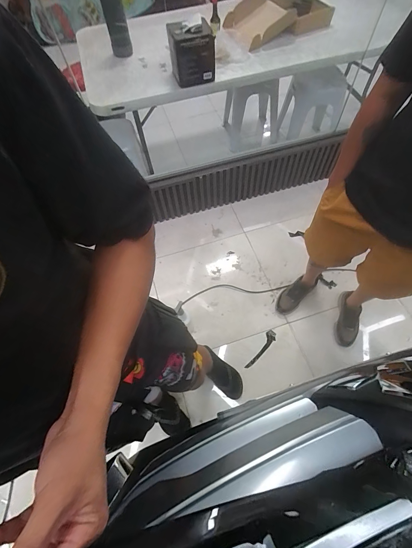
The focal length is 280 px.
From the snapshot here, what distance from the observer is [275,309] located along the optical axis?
1.448 m

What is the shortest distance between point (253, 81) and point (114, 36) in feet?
2.260

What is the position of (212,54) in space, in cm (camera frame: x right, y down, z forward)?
(2.7, -87.7, 111.1)

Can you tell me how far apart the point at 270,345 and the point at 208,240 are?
2.296 ft

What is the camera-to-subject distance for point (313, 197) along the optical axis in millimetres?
1777

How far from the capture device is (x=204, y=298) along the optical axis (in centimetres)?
150.6

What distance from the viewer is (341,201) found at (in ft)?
2.562

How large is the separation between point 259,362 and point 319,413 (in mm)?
945

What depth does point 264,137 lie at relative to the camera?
2.400m

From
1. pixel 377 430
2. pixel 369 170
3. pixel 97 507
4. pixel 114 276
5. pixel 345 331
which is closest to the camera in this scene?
pixel 97 507

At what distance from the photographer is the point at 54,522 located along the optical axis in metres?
0.213

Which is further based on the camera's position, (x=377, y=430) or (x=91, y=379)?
(x=377, y=430)

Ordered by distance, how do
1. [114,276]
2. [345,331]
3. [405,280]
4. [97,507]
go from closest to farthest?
[97,507] < [114,276] < [405,280] < [345,331]

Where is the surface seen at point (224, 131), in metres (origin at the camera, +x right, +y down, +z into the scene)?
(0.144, -1.124, 2.194)

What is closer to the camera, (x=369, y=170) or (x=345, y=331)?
(x=369, y=170)

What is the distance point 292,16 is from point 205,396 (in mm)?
1877

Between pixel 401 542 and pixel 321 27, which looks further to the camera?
pixel 321 27

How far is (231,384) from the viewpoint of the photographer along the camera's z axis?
1275mm

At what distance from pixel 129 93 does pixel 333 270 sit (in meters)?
1.354

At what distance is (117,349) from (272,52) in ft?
4.942

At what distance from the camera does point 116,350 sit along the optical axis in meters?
0.309

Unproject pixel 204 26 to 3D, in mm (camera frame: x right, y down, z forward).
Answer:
(-6, -982, 1100)

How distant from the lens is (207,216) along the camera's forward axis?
1.746 m
